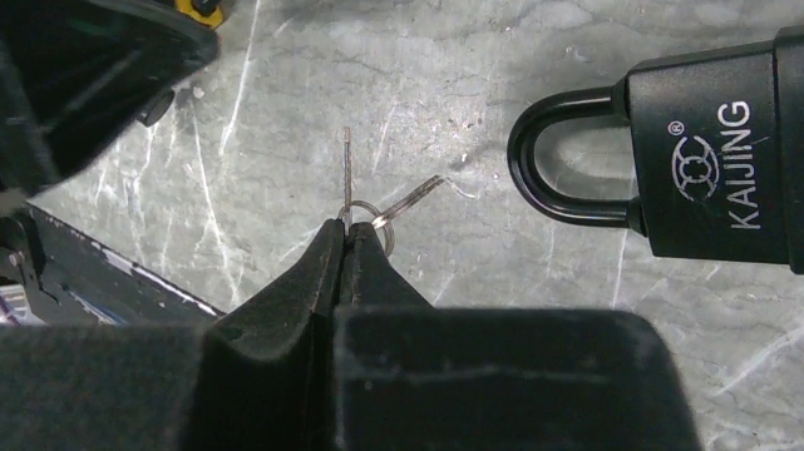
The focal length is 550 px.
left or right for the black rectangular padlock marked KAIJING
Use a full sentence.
The side of the gripper that the black rectangular padlock marked KAIJING is on is the right.

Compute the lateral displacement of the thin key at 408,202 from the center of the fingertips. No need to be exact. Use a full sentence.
For the fingers to line up with the thin key at 408,202, the hand should shift 0.02 m right.

